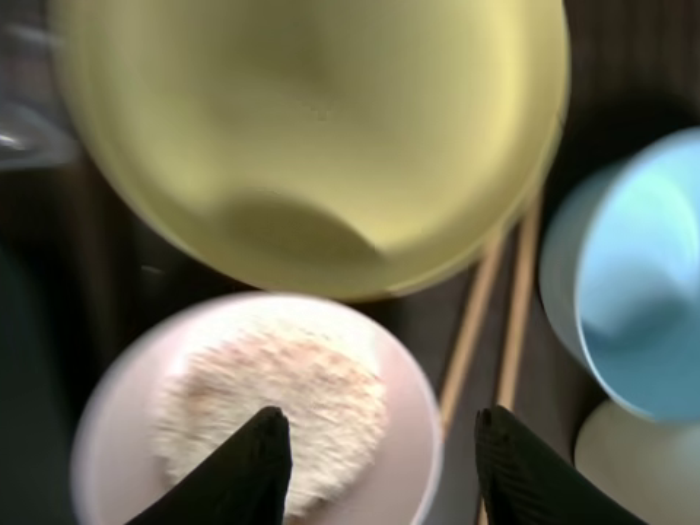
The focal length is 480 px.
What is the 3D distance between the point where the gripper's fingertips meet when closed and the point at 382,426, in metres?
0.119

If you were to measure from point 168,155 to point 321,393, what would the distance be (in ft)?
0.379

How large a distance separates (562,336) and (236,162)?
0.164 meters

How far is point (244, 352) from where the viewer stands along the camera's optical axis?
0.639 ft

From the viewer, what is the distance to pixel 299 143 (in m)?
0.197

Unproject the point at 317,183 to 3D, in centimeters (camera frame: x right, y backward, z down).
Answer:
(-1.3, -20.0, -3.3)

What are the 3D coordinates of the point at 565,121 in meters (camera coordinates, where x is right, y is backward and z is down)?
(0.101, -0.217, -0.066)

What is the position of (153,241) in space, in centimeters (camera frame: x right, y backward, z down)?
(-7.7, -19.2, -0.8)

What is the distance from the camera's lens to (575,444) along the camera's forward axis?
0.787 ft

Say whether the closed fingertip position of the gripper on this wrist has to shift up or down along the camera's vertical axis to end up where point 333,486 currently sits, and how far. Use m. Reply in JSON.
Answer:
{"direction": "down", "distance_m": 0.065}

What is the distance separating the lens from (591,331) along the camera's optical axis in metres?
0.228

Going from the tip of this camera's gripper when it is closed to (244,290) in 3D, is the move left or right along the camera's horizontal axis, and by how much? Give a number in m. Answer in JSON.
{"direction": "left", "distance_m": 0.049}

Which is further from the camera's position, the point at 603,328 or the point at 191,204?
the point at 603,328

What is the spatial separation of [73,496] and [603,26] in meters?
0.307

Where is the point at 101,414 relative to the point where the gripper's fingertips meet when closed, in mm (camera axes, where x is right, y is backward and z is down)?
(-91, -74, 19)

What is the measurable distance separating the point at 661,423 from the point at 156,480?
0.213 m

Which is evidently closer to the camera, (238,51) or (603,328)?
(238,51)

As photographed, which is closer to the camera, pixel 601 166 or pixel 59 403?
pixel 59 403

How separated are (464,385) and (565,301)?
0.206 ft

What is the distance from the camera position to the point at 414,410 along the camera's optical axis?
0.199 metres

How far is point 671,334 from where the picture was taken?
22.8 centimetres

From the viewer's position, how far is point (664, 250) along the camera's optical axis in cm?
23.2

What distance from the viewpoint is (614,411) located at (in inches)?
8.81

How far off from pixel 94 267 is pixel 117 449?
6.9cm

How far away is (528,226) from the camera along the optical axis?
220 mm
